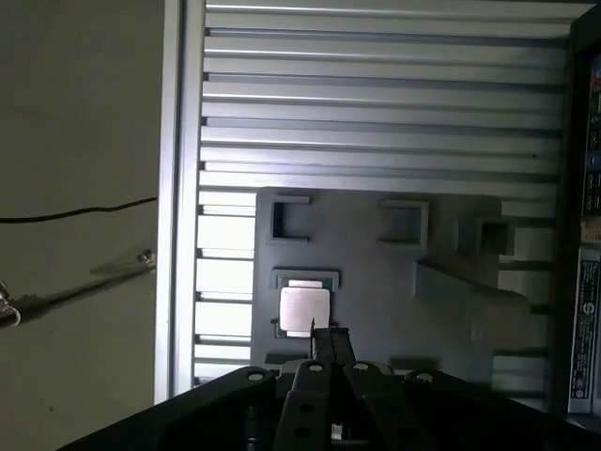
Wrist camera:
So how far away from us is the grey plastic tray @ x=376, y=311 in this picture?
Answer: 330 mm
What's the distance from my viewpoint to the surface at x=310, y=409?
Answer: 91 mm
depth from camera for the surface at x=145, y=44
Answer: 1146 mm
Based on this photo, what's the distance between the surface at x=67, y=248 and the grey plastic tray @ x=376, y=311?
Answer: 1166 mm
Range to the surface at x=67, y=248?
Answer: 1168 mm
